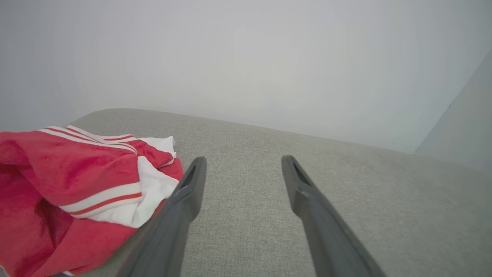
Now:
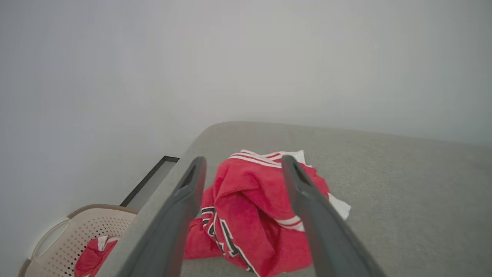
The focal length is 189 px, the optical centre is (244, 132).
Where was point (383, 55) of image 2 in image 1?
[280, 53]
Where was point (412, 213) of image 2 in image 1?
[266, 199]
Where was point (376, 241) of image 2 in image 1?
[216, 231]
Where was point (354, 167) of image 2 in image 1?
[227, 156]
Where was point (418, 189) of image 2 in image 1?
[281, 176]
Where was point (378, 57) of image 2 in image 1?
[276, 54]
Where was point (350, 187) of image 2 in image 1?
[213, 175]
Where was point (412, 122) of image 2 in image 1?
[310, 120]
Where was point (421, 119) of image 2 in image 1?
[317, 117]
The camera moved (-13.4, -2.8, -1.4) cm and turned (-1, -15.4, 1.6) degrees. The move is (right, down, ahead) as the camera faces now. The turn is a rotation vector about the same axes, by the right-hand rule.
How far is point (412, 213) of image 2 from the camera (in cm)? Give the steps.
In image 1: (266, 199)
Lens distortion: too large to triangulate
Depth by eye ~ 24.8 cm
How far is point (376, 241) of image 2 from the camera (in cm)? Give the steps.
In image 1: (216, 231)
Lens distortion: too large to triangulate
Depth by eye ~ 22.5 cm
